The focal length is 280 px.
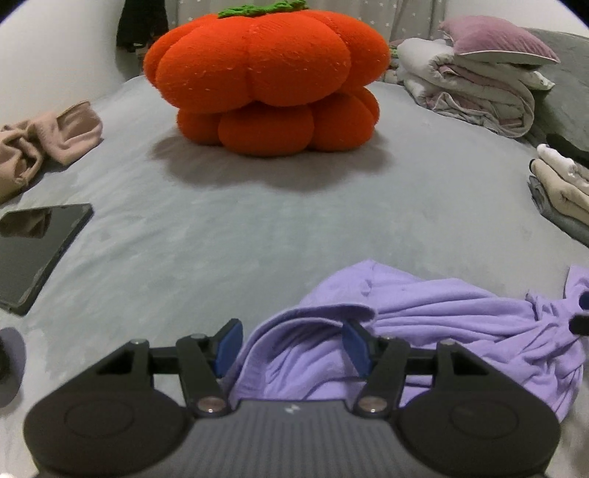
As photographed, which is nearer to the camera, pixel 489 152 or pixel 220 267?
pixel 220 267

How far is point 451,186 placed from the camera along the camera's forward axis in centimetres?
36.5

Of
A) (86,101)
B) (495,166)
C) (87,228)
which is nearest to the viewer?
(87,228)

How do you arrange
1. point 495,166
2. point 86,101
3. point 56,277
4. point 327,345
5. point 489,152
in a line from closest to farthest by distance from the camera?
point 327,345 → point 56,277 → point 86,101 → point 495,166 → point 489,152

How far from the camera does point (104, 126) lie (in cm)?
53.5

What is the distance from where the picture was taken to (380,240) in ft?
0.858

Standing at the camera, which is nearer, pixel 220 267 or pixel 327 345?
pixel 327 345

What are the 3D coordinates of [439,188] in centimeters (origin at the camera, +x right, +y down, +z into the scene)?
(21.7, -10.3, 35.4)

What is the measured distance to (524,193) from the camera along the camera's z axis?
0.398m

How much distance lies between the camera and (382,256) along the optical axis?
0.802 feet

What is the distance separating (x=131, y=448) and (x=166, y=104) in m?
0.803

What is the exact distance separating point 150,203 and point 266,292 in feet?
0.617

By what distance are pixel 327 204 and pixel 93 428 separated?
0.289m

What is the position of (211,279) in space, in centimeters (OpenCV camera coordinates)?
(-6.5, 1.7, 21.6)

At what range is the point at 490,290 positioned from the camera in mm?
220

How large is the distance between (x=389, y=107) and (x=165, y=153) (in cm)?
66.2

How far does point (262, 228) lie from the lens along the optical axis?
264mm

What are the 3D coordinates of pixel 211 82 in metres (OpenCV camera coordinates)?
(-0.087, -0.191, 0.244)

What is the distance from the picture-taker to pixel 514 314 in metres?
0.176

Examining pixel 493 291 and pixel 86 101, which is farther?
pixel 86 101

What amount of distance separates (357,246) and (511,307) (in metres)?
0.156

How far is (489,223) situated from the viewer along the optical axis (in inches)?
12.04

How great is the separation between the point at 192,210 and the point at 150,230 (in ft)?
0.170
